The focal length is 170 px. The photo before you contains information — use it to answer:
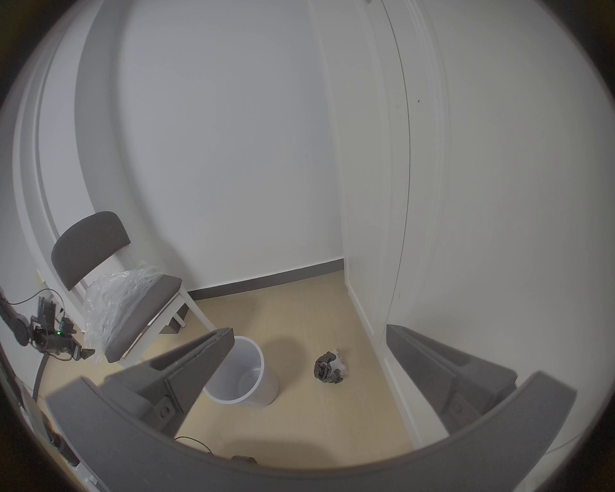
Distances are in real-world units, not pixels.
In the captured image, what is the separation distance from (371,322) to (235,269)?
0.80 metres

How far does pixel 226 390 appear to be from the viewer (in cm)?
44.1

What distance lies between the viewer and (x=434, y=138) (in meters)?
0.15

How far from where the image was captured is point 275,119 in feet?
2.00

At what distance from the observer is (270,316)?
0.85m

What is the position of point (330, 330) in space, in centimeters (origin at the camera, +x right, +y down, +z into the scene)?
(10.2, 39.3, 73.2)

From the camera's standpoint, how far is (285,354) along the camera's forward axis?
0.66 meters

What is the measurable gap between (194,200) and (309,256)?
2.321 ft

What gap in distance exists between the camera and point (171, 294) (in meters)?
0.46

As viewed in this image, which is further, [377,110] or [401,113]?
[377,110]

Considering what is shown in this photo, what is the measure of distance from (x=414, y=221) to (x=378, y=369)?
60.8 centimetres

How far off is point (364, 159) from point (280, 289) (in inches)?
34.52

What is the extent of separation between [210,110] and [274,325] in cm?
107.3

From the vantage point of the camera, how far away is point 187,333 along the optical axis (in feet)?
2.57

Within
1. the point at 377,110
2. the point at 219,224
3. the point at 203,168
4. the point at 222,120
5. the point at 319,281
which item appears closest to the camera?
the point at 377,110

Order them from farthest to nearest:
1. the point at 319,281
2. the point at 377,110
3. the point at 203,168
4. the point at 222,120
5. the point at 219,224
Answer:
the point at 319,281, the point at 219,224, the point at 203,168, the point at 222,120, the point at 377,110

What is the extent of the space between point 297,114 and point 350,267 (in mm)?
711

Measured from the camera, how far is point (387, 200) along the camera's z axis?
303 millimetres

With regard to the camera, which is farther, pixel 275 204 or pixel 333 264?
pixel 333 264

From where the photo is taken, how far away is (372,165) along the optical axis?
321mm

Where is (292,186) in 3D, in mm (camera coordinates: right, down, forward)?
(-76, -291, 774)

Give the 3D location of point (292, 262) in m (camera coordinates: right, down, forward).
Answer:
(-0.096, 0.092, 0.990)

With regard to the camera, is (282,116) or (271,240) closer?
(282,116)
